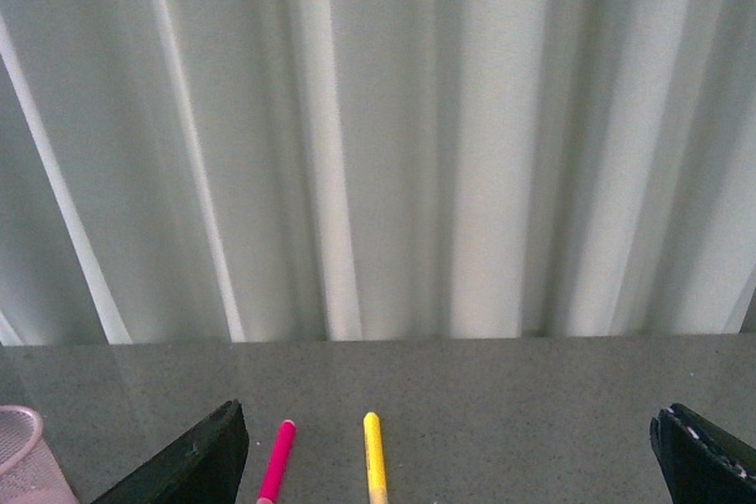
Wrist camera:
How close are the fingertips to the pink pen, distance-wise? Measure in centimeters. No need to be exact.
38 cm, roughly.
